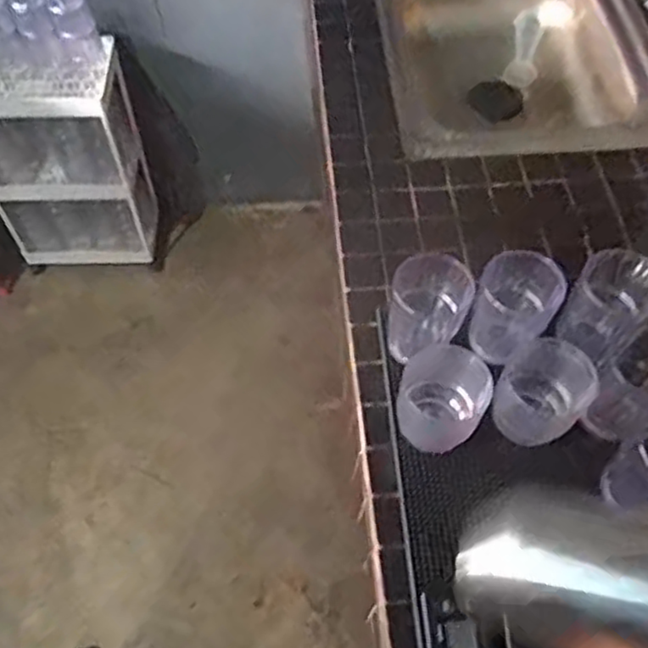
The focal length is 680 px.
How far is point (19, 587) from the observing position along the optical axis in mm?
1466

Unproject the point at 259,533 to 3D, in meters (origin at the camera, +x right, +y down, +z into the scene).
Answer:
(-0.145, 0.475, 1.511)

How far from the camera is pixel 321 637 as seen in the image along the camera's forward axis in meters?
1.423

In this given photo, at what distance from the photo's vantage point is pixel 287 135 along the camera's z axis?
1.987m

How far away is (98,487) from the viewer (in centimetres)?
159.9

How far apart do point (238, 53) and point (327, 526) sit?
1178 mm

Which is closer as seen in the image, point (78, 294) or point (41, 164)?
point (41, 164)

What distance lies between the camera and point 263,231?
1.985 metres

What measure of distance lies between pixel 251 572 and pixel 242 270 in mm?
822

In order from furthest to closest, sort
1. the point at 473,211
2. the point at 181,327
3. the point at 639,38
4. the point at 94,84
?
1. the point at 181,327
2. the point at 94,84
3. the point at 639,38
4. the point at 473,211

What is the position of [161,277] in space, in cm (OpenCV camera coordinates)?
(-46.9, -13.3, 193.9)

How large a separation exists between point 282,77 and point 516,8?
0.709 m

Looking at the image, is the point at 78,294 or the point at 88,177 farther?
the point at 78,294

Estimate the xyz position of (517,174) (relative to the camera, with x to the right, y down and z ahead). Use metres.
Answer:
(0.261, -0.202, 0.942)

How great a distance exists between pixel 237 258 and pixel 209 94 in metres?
0.441

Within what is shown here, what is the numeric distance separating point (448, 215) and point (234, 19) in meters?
1.017

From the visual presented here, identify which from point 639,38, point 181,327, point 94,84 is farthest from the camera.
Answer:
point 181,327

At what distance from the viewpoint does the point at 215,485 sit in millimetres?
1580

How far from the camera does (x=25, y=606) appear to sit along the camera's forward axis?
4.730 ft

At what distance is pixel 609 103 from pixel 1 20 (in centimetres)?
120.7

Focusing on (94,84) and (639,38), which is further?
(94,84)

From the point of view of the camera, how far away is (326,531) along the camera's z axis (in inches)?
59.34

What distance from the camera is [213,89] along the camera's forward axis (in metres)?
1.802
